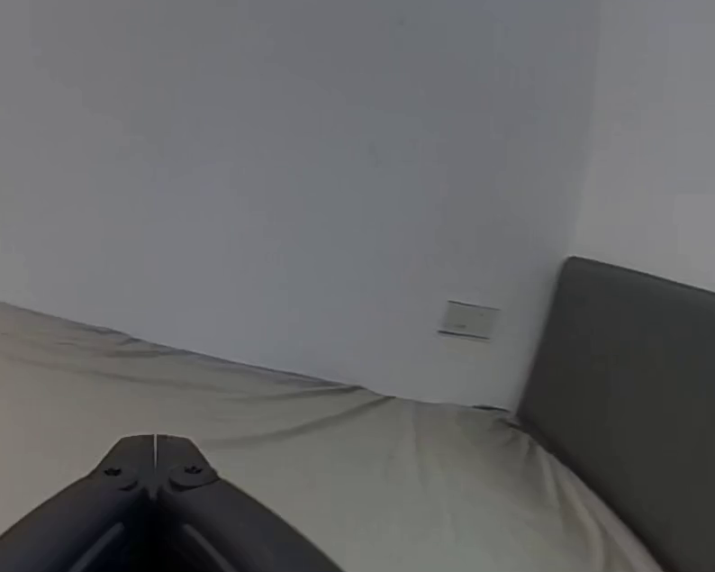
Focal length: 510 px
Distance of the point at <3, 512> from the lens, in m?
Answer:
0.6 m
How distant is the point at <94, 343> from the point at <491, 157>, in m?
Answer:
1.2 m
Looking at this photo, what's the depth of the point at <491, 157>, in m?
Answer:
1.5 m
Find the distance between the point at <202, 334> and the camera. Report lengths in m.
Answer:
1.4 m
distance from camera to the point at <586, 22>, in m?
Answer:
1.5 m
What's the distance from my viewpoint to the point at <84, 171>, in m?
Answer:
1.2 m
Range to the point at <241, 395>, in m?
Answer:
1.2 m
